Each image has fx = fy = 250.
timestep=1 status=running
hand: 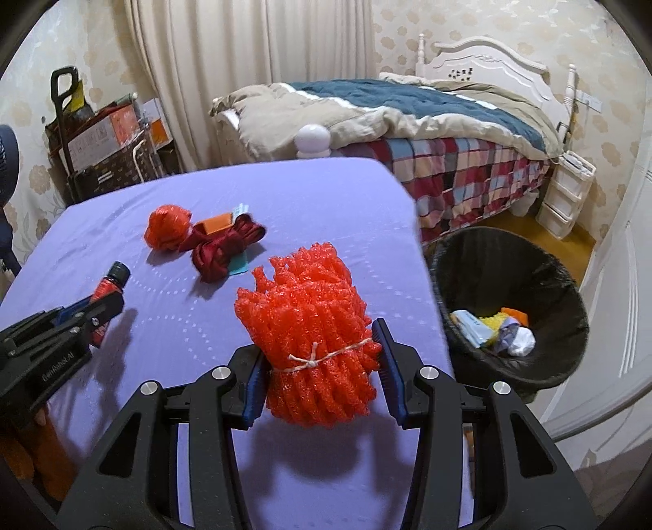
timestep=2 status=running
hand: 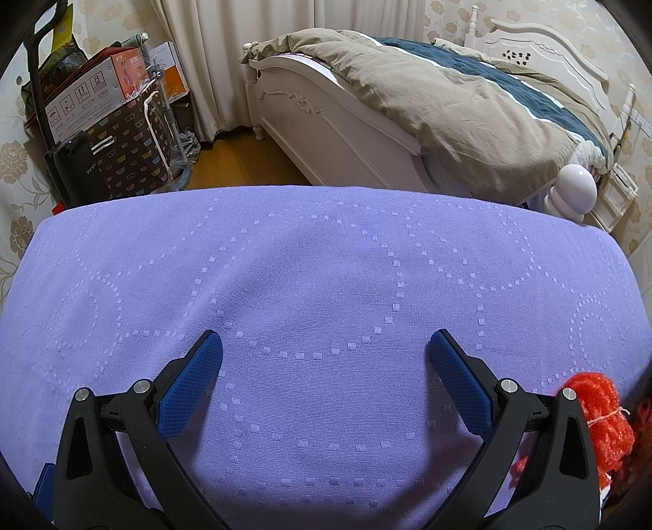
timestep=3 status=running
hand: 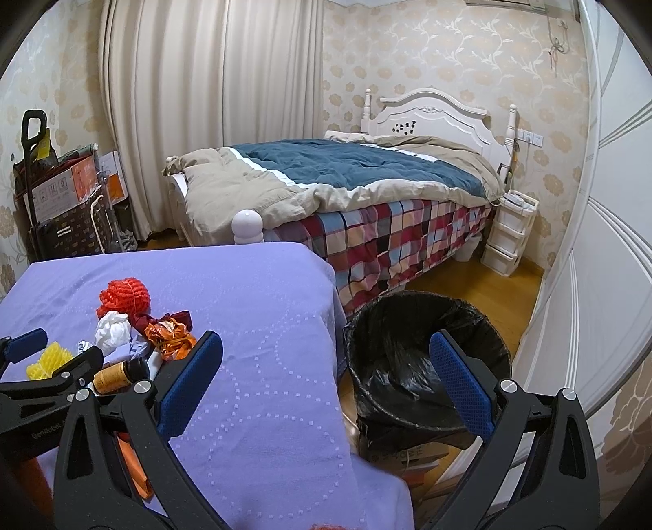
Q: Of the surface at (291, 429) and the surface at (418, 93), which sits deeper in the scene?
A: In this photo, of the surface at (291, 429) and the surface at (418, 93), the more distant one is the surface at (418, 93).
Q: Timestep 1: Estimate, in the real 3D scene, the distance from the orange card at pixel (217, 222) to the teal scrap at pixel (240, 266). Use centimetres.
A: The distance separating the orange card at pixel (217, 222) and the teal scrap at pixel (240, 266) is roughly 5.1 cm.
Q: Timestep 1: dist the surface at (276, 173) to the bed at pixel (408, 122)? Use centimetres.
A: The distance from the surface at (276, 173) to the bed at pixel (408, 122) is 36.3 cm.
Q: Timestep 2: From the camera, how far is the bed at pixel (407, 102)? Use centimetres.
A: From where the picture was taken, the bed at pixel (407, 102) is about 29.6 cm away.
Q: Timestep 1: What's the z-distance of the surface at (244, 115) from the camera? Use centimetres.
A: The surface at (244, 115) is at a depth of 63.2 cm.
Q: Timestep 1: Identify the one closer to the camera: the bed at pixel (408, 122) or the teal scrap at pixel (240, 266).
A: Between the bed at pixel (408, 122) and the teal scrap at pixel (240, 266), the lens is nearest to the teal scrap.
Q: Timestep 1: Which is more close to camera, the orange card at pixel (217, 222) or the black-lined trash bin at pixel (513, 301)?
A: Weighing the orange card at pixel (217, 222) against the black-lined trash bin at pixel (513, 301) for camera distance, the nearer is the orange card.
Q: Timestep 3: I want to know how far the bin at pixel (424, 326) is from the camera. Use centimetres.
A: The camera is separated from the bin at pixel (424, 326) by 44.4 cm.
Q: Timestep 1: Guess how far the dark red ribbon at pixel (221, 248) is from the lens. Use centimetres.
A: Measured from the camera, the dark red ribbon at pixel (221, 248) is 19.2 cm away.
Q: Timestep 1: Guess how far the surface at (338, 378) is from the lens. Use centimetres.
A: The range from the camera to the surface at (338, 378) is 7.8 cm.
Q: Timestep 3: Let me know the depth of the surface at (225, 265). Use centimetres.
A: In camera coordinates, the surface at (225, 265) has a depth of 37.3 cm.
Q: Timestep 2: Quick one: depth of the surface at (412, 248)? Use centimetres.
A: The camera sees the surface at (412, 248) at a depth of 14.4 cm.
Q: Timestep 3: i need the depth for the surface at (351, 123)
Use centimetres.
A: The distance from the camera to the surface at (351, 123) is 249.2 cm.
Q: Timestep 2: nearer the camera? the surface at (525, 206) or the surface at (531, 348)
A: Measured from the camera, the closer of the surface at (525, 206) and the surface at (531, 348) is the surface at (531, 348).
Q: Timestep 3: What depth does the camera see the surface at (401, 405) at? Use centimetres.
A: Relative to the camera, the surface at (401, 405) sits at a depth of 35.4 cm.
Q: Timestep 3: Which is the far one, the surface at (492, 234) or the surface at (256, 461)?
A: Of the surface at (492, 234) and the surface at (256, 461), the camera is farther from the surface at (492, 234).
